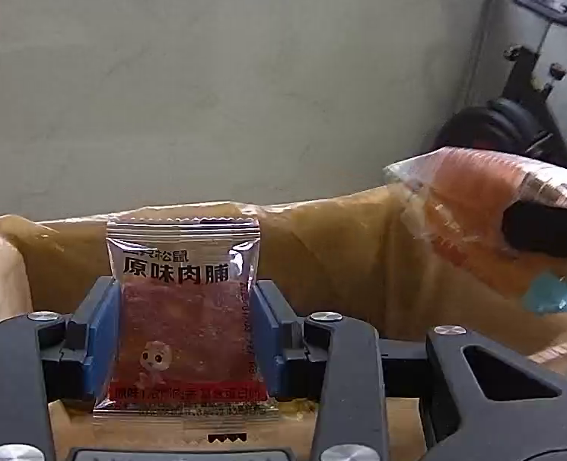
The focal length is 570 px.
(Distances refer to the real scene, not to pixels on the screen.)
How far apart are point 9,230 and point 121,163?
113.7 centimetres

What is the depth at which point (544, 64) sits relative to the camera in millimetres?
1507

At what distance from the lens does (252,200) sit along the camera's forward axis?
1.675 m

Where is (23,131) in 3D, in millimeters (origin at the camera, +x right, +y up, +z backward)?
(-609, 228, -1226)

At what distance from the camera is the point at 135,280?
141mm

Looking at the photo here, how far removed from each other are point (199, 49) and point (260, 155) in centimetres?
36.9

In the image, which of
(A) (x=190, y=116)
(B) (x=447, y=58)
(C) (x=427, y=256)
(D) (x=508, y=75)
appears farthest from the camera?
(B) (x=447, y=58)

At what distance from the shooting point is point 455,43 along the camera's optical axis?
1830mm

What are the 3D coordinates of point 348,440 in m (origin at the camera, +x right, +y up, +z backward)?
(0.009, -0.028, -0.072)

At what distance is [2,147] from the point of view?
47.83 inches

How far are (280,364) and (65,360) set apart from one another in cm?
4.0

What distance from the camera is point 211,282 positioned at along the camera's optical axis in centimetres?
14.4

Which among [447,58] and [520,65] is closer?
[520,65]

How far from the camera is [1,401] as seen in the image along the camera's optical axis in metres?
0.071

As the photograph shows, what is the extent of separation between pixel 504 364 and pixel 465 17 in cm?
196.0

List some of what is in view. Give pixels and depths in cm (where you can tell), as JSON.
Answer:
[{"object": "small clear jerky packet", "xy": [183, 311]}, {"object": "cardboard box", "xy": [346, 251], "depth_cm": 41.9}, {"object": "low tiled wall", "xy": [117, 68], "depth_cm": 128.7}, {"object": "exercise bike", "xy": [494, 129], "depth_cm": 163.2}]

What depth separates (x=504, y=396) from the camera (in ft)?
0.293
